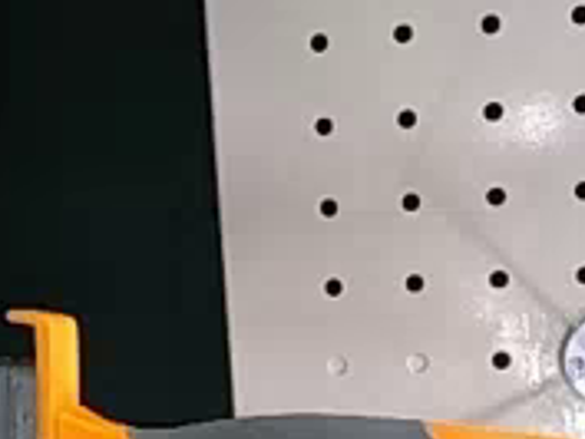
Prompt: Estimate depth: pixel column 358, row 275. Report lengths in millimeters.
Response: The distance between the lens and pixel column 358, row 275 is 270 mm.

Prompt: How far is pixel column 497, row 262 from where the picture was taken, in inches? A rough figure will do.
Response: Pixel column 497, row 262 is at a depth of 10 in.

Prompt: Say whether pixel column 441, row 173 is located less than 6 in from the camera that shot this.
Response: no

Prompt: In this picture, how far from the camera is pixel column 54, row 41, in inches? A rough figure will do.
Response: The depth of pixel column 54, row 41 is 13 in.

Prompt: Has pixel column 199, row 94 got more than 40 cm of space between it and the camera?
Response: no

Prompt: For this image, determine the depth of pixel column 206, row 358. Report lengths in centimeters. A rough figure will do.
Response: The z-distance from the camera to pixel column 206, row 358 is 33 cm.

